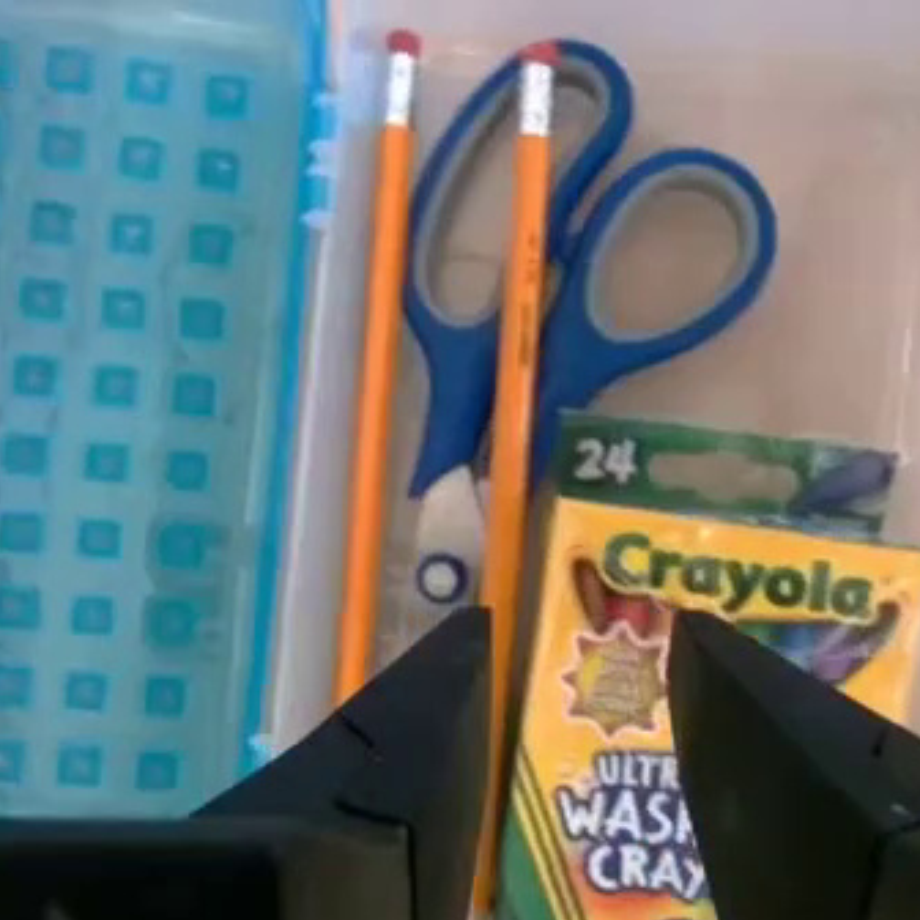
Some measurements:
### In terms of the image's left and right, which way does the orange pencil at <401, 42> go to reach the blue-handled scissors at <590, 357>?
right

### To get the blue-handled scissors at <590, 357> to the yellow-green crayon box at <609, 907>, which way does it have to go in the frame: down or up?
down

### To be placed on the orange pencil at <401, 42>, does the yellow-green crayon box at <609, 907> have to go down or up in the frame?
up

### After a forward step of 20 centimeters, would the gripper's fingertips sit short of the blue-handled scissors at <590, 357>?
no

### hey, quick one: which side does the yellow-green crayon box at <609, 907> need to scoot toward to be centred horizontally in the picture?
left

